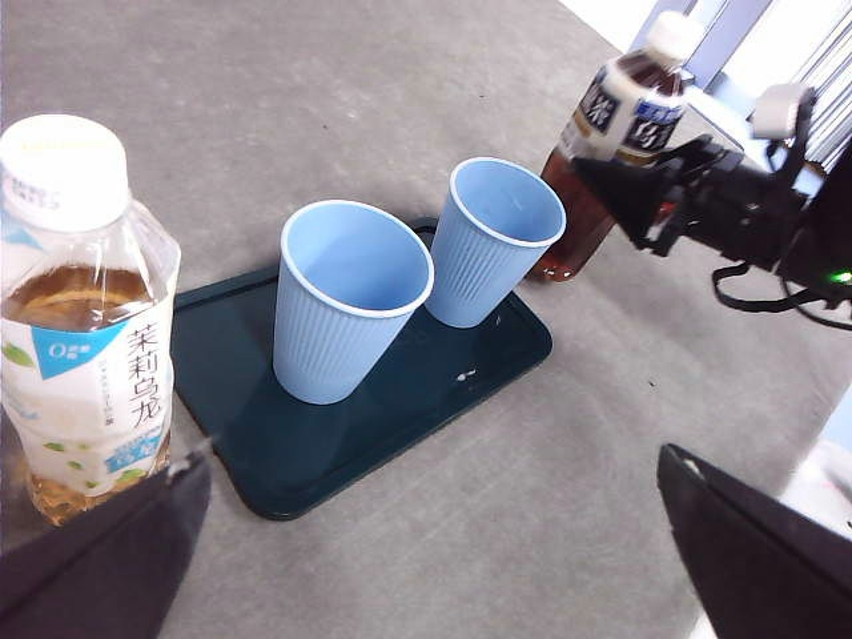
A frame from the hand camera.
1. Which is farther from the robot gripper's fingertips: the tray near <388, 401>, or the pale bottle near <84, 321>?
tray
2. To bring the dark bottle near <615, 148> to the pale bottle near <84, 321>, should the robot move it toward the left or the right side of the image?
left
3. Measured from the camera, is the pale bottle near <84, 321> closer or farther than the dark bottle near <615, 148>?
closer
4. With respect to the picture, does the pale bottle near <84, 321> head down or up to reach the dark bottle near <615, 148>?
up
